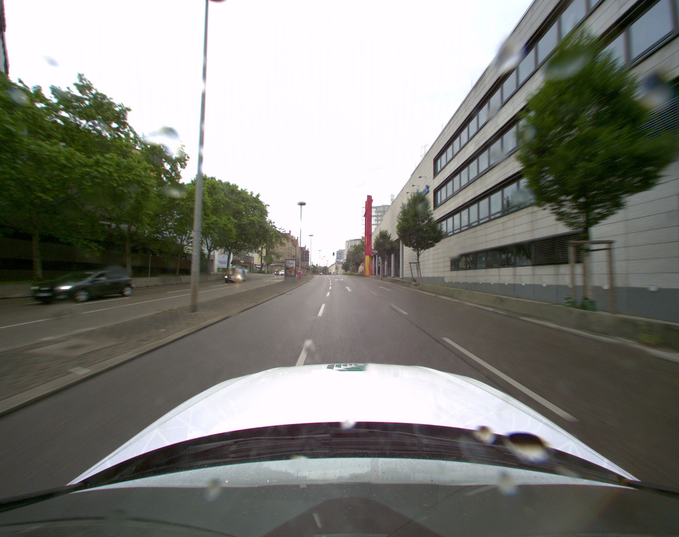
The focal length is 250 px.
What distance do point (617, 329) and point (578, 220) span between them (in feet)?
11.1

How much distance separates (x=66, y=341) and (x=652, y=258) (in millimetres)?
16462

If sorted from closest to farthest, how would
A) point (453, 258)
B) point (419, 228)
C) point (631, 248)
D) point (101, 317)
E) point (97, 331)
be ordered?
point (97, 331), point (101, 317), point (631, 248), point (419, 228), point (453, 258)

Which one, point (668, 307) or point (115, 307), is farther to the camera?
point (115, 307)

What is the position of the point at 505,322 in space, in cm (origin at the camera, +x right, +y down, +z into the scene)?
(457, 155, 719)

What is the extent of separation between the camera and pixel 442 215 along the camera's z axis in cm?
2674

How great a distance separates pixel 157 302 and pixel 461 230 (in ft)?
75.1

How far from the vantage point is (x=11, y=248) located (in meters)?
21.3

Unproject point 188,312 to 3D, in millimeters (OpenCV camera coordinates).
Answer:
(-4994, 1438, 8127)

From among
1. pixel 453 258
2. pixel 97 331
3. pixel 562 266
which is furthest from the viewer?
pixel 453 258

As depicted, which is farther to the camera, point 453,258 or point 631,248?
point 453,258

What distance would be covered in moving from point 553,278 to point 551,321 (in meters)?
7.80

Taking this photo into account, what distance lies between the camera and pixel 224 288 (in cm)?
2024

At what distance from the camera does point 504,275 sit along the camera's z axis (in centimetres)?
1660

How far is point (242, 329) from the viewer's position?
258 inches

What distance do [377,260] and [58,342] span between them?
73777 millimetres

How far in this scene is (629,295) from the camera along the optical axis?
9.38 m

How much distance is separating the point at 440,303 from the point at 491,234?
32.7 feet

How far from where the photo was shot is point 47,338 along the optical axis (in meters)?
5.44

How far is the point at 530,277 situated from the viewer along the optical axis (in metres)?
14.3

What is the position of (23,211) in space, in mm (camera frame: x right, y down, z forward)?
(-23230, -3923, 18376)

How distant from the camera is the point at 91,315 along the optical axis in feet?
26.9
